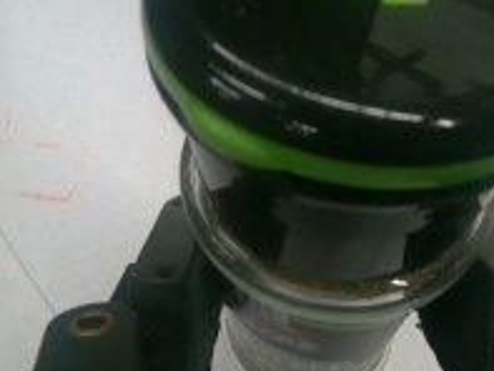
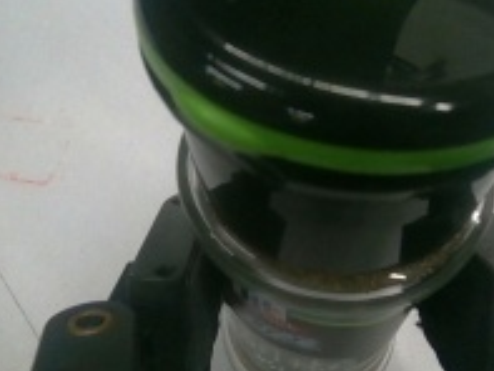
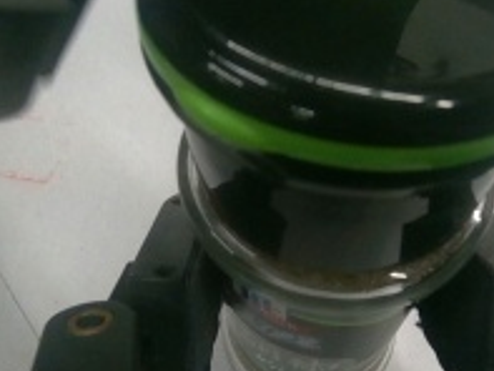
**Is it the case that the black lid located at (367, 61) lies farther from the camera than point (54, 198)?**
No

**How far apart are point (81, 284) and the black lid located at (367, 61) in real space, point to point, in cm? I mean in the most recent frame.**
Around 12.8 cm.

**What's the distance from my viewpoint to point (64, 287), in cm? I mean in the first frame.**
Its depth is about 17.7 cm.

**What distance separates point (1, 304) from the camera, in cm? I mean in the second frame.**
Estimated at 14.7 cm.

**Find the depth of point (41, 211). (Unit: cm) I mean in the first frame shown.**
Close to 19.3 cm.

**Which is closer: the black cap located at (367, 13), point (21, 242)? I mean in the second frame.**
The nearer one is the black cap located at (367, 13).

